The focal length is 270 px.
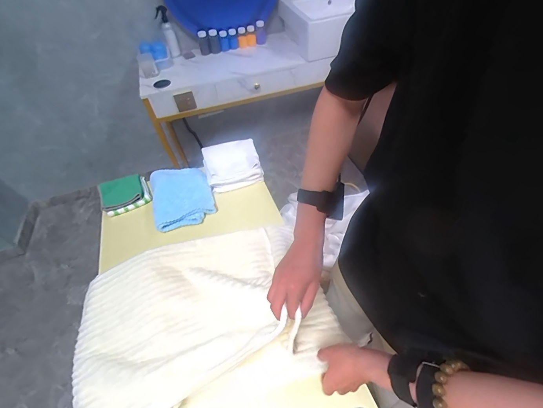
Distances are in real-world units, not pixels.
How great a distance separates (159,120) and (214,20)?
0.56m

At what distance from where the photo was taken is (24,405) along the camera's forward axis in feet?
3.75

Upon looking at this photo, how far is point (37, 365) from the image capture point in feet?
4.25

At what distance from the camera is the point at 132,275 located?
61.4 centimetres

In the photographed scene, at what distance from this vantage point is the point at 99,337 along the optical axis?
55.8 centimetres

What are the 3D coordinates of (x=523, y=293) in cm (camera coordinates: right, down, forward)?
(22.1, 7.8, 23.4)

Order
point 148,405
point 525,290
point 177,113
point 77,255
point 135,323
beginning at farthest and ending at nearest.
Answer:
1. point 77,255
2. point 177,113
3. point 135,323
4. point 148,405
5. point 525,290

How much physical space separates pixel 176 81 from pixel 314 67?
683 millimetres

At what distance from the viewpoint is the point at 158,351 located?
0.51 meters

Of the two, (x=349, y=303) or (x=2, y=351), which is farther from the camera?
(x=2, y=351)

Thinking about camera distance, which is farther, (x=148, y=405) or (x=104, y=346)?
(x=104, y=346)

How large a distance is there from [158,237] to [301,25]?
4.027 ft

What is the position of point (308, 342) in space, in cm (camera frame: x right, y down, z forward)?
(7.6, 28.4, 54.9)

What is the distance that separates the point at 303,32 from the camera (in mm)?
1321

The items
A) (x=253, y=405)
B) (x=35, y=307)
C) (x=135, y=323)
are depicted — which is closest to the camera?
(x=253, y=405)

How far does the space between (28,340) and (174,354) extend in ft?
4.74

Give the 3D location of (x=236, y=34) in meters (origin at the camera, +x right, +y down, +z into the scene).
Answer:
(-0.184, -0.891, 1.399)

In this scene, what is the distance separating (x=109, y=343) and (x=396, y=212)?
60.3cm

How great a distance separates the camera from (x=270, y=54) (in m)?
1.35

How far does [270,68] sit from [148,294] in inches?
45.79

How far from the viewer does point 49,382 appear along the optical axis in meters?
1.21

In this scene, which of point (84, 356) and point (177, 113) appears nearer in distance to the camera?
point (84, 356)

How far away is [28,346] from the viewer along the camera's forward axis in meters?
1.35
